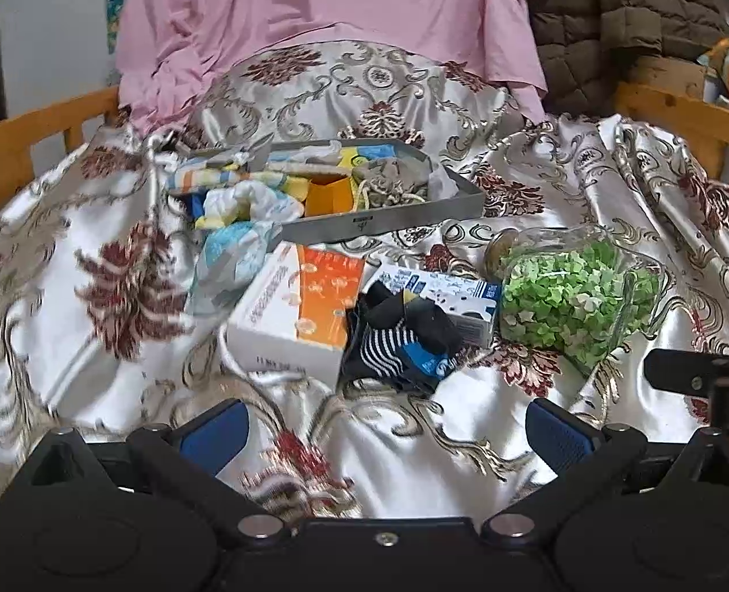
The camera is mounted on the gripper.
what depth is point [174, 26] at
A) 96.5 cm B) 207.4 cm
A
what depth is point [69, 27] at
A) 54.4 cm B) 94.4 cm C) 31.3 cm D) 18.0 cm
B
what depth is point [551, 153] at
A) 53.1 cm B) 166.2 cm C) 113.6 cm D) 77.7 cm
D
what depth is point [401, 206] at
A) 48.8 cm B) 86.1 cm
A
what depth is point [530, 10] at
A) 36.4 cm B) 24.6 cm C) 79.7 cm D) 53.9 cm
C
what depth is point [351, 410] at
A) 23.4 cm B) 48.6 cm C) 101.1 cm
A
